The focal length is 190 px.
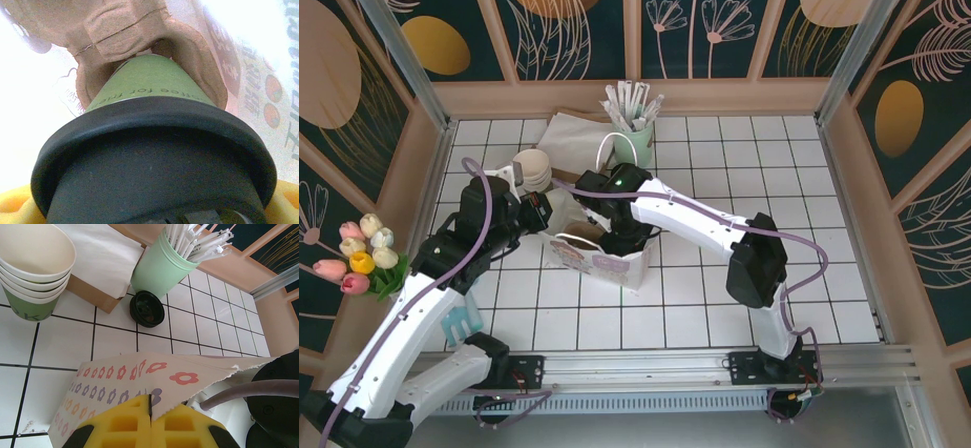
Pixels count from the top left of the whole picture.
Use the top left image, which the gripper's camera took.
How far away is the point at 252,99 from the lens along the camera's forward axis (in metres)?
0.209

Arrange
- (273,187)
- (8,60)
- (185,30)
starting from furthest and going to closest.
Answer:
(8,60)
(185,30)
(273,187)

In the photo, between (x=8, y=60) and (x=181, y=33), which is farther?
(x=8, y=60)

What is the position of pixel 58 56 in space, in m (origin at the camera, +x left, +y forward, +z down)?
(0.087, 0.180, -0.053)

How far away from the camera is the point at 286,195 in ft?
0.218

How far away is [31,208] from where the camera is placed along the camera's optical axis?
62 mm

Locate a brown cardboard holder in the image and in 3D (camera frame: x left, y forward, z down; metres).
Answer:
[117, 31], at (0.022, 0.128, -0.054)

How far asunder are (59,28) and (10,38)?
0.265 feet

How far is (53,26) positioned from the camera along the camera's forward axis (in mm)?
129

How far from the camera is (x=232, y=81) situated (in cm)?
20.1

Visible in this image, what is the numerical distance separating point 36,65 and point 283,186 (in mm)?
212

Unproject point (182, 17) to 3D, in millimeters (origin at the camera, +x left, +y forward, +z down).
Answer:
(-29, 164, -82)

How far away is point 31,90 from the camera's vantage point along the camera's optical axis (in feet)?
0.643

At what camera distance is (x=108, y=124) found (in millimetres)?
54

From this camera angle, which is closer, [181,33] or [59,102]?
[181,33]

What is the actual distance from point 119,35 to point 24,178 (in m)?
0.228

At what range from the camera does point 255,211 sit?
5.4 cm
